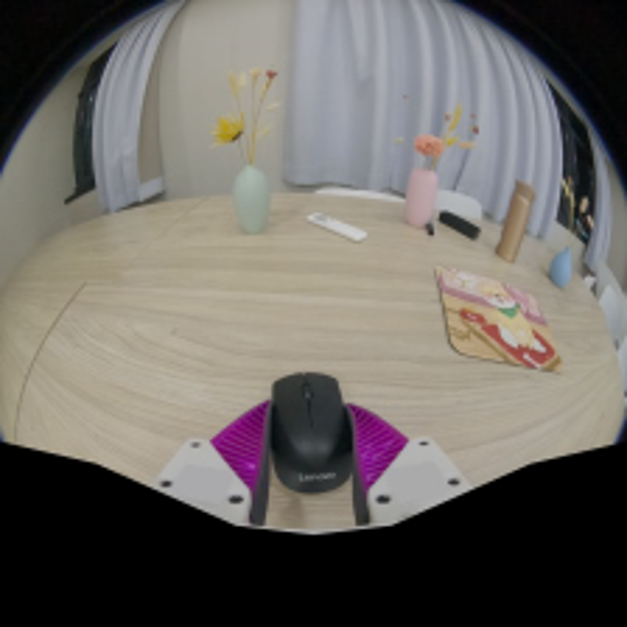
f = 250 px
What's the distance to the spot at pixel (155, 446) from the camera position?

0.156 m

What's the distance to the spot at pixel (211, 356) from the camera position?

0.238 m

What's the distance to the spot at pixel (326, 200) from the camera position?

0.642 m

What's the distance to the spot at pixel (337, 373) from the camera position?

0.233 m

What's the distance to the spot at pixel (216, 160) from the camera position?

0.945 m

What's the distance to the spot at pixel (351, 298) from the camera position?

0.320 m

